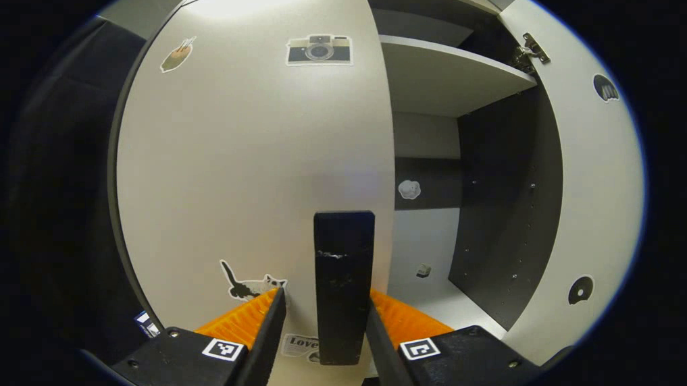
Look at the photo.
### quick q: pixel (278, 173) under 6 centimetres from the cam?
nope

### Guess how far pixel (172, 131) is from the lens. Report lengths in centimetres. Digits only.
12.6

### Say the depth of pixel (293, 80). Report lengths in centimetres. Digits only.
12.8

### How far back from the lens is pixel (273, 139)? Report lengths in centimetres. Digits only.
13.1

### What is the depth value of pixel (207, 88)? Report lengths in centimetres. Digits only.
12.5

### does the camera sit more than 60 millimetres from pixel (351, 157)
yep

